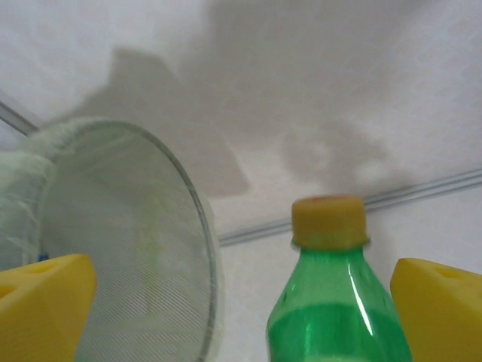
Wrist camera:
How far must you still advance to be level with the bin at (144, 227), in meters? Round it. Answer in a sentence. The gripper's remaining advance to be level with the bin at (144, 227) is 0.26 meters.
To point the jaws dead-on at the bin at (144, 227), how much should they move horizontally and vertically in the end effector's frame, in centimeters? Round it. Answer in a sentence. The alignment correction needed for the bin at (144, 227) in the gripper's frame is 14 centimeters to the left and 19 centimeters down.
